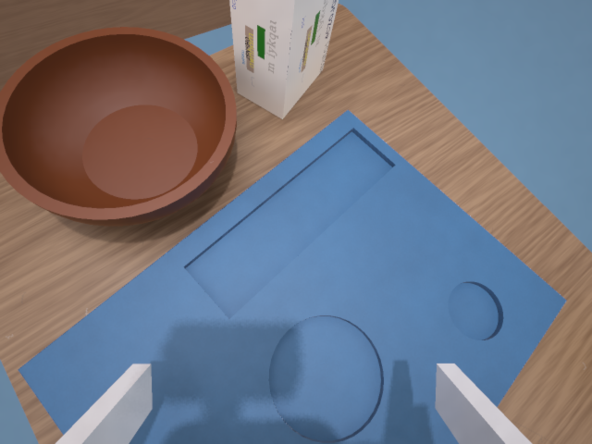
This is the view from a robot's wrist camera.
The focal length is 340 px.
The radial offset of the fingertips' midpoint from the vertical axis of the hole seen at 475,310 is 94 mm.
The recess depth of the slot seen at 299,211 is 4 mm.
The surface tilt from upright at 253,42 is 0°.
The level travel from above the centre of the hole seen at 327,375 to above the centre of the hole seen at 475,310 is 78 mm.
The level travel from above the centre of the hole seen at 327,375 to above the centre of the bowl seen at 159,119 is 145 mm.
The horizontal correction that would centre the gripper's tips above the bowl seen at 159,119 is 135 mm.
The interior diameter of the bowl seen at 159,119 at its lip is 93 mm.
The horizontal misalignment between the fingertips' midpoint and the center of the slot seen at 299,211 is 77 mm.
